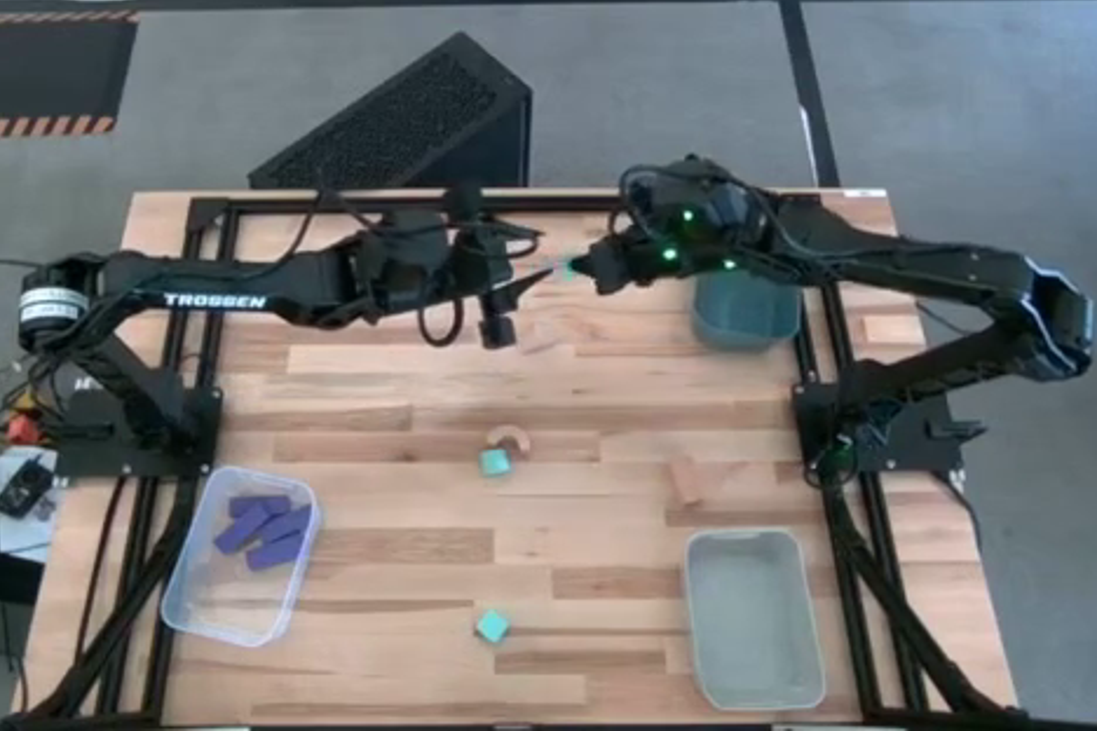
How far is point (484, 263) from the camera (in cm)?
74.4
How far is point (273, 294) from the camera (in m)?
0.715
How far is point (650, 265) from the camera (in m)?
0.800
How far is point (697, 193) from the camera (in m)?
0.696
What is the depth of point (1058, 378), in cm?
67.9
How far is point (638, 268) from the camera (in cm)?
80.9
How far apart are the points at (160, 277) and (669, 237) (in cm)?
49.9
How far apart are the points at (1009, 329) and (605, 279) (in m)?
0.363
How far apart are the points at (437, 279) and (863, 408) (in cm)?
53.3
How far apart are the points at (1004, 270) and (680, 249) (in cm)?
28.3
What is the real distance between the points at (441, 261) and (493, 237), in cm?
6.4
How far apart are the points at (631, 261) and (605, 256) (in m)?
0.059
